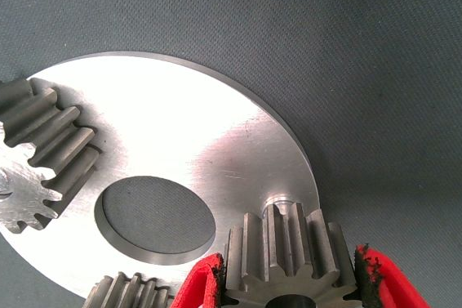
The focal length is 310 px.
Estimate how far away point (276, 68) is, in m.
0.102
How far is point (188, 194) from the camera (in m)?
0.130
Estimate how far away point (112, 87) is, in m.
0.098
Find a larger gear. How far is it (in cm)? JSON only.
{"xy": [290, 277], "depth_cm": 8.1}
